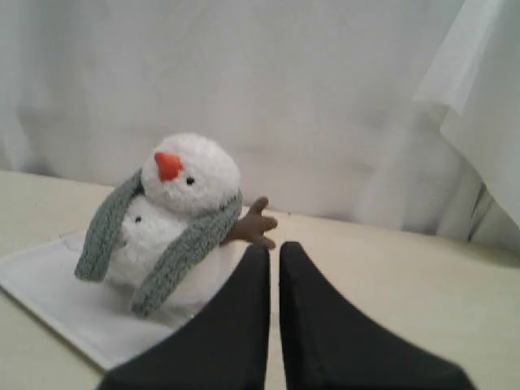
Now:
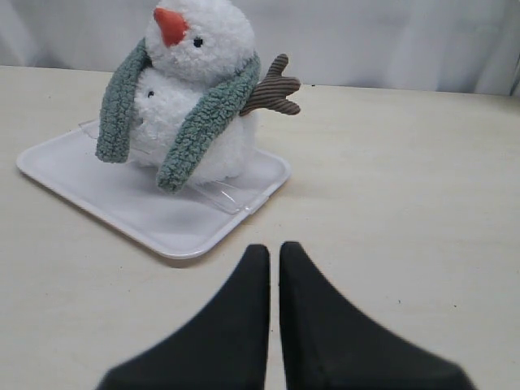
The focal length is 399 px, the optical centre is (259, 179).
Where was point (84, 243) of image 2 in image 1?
[45, 366]
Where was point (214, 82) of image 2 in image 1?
[199, 215]
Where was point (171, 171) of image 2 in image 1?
[146, 296]
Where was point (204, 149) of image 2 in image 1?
[181, 277]
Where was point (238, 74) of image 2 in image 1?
[222, 209]
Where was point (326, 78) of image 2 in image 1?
[301, 208]
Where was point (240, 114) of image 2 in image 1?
[220, 245]
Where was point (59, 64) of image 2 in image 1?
[52, 172]
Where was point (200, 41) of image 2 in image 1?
[192, 180]
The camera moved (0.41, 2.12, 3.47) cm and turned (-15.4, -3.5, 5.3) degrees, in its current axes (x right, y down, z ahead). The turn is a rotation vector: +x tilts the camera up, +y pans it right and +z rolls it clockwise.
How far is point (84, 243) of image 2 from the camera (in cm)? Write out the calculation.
Same point in image 1: (45, 366)
Lens distortion: small
Without the rotation = (45, 366) rotated by (15.4, 3.5, -5.3) degrees = (103, 259)
Disparity in x = 103 - 84 = 19 px
Pixels from centre = 103 - 259 = -156 px
Depth = (focal length * move right - pixels from centre * move ahead) / disparity = (399 * 0.41 - (-156) * 3.47) / 19 = (163.59 - (-541.32)) / 19 = 704.91 / 19 = 37.1 cm
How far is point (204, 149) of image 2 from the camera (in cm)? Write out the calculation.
Same point in image 1: (181, 277)
Lens distortion: small
Without the rotation = (181, 277) rotated by (15.4, 3.5, -5.3) degrees = (212, 173)
Disparity in y = 173 - 149 = 24 px
Pixels from centre = 173 - 179 = -6 px
Depth = (focal length * move down - pixels from centre * move ahead) / disparity = (399 * 2.12 - (-6) * 3.47) / 24 = (845.88 - (-20.82)) / 24 = 866.7 / 24 = 36.1 cm
